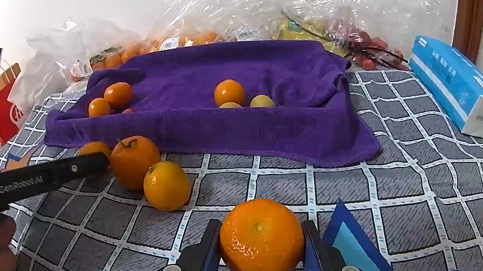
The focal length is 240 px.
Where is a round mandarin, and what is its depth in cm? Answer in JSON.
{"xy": [261, 240], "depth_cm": 9.7}
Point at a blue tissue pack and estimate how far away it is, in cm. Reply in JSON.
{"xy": [457, 88], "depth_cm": 18.8}
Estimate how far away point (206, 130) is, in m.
0.188
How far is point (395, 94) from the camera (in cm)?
25.0
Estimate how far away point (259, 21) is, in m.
0.357
